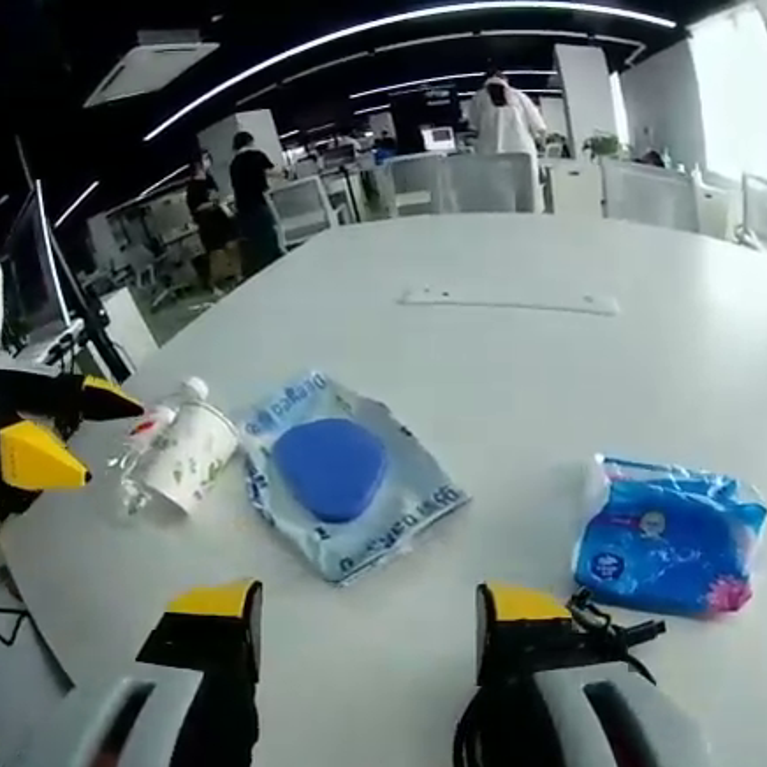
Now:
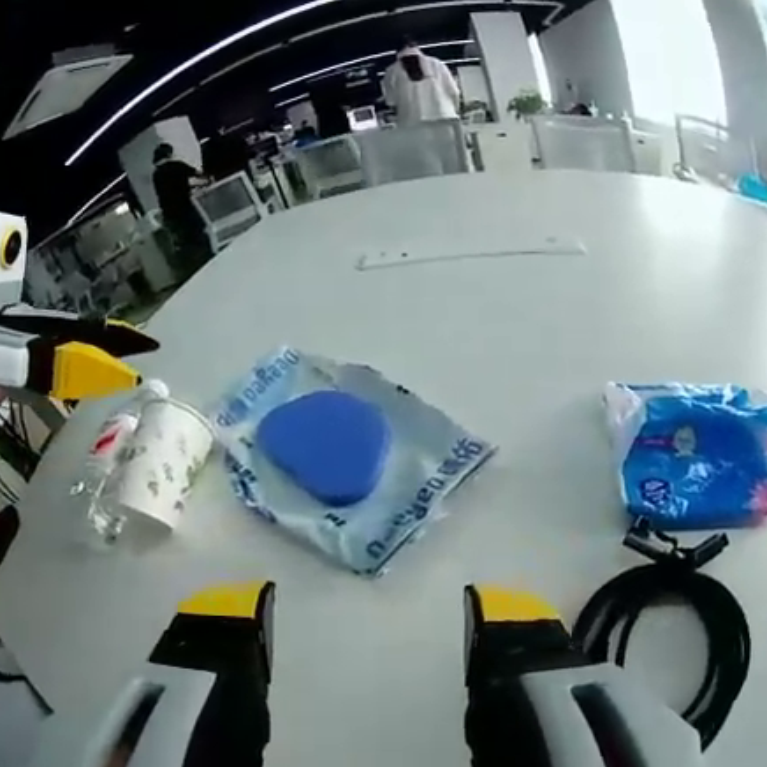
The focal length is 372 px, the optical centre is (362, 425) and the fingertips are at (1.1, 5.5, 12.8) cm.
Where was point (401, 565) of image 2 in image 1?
[365, 583]
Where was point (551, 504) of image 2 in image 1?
[507, 558]
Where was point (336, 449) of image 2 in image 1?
[338, 473]
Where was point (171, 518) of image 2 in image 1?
[188, 504]
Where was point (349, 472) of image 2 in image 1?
[342, 495]
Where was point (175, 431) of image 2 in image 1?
[204, 432]
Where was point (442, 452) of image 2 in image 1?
[424, 494]
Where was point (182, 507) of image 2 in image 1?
[199, 497]
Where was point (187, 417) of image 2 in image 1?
[216, 421]
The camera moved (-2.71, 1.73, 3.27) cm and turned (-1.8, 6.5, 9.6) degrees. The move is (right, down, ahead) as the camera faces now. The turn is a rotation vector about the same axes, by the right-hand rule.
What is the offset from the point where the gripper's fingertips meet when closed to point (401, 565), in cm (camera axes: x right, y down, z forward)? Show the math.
Match in image 1: (365, 583)
Lens distortion: small
Corrected for the turn = (365, 583) rotated by (1.8, -6.5, -9.6) degrees = (348, 570)
Disparity in x = 348 − 401 = -53 px
Pixels from centre = 348 − 362 = -14 px
Depth = (focal length × move right − pixels from centre × move ahead) / disparity = (372 × (-2.71) − (-14) × 3.27) / (-53) = (-1008.12 − (-45.78)) / (-53) = -962.34 / (-53) = 18.2 cm
Right of the camera ≈ 2.0 cm
Down from the camera ≈ 7.2 cm
Offset = (right, down, depth) − fingertips = (2.0, 7.2, 18.2) − (1.1, 5.5, 12.8) = (0.9, 1.7, 5.4) cm
Is that point where the fingertips would close? no
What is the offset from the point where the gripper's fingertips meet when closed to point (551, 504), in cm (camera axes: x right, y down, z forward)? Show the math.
Match in image 1: (507, 558)
Lens distortion: large, but it has little effect on this depth
Corrected for the turn = (507, 558) rotated by (1.8, -6.5, -9.6) degrees = (477, 519)
Disparity in x = 477 − 551 = -74 px
Pixels from centre = 477 − 362 = 115 px
Depth = (focal length × move right − pixels from centre × move ahead) / disparity = (372 × (-2.71) − 115 × 3.27) / (-74) = (-1008.12 − 376.05) / (-74) = -1384.17 / (-74) = 18.7 cm
Right of the camera ≈ 10.6 cm
Down from the camera ≈ 4.4 cm
Offset = (right, down, depth) − fingertips = (10.6, 4.4, 18.7) − (1.1, 5.5, 12.8) = (9.5, -1.1, 5.9) cm
Is that point where the fingertips would close? no
